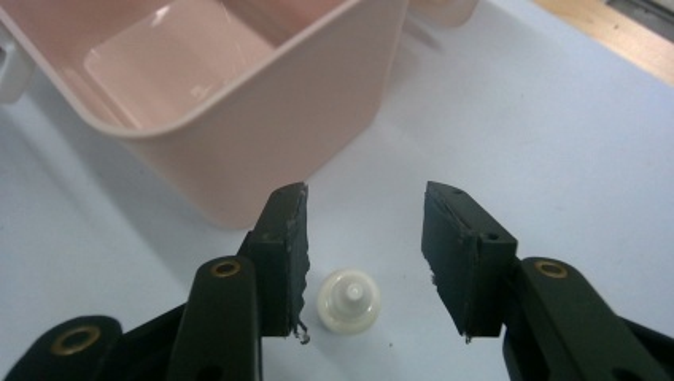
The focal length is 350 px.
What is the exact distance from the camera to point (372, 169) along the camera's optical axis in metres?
0.244

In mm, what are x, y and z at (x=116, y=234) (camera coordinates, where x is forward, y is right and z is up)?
(223, -142, -29)

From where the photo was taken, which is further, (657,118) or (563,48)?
(563,48)

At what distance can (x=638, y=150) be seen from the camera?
254mm

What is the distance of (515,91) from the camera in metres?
0.273

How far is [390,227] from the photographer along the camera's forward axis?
0.746 ft

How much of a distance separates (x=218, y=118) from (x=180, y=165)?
0.092 ft

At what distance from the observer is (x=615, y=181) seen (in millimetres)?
244

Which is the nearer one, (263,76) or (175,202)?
(263,76)

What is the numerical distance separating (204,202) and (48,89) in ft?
0.651

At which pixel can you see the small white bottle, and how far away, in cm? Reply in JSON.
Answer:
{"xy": [347, 300], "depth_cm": 20.6}

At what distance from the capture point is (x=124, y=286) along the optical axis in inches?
8.28

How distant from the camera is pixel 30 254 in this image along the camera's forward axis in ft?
0.710

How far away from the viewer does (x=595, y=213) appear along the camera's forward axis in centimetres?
23.4

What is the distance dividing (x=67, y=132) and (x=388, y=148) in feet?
0.769

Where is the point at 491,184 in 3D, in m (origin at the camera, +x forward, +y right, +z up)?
(0.241, 0.109, 0.003)

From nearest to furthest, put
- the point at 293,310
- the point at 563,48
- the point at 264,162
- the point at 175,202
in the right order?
1. the point at 293,310
2. the point at 264,162
3. the point at 175,202
4. the point at 563,48

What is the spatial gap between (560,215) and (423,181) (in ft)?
0.310
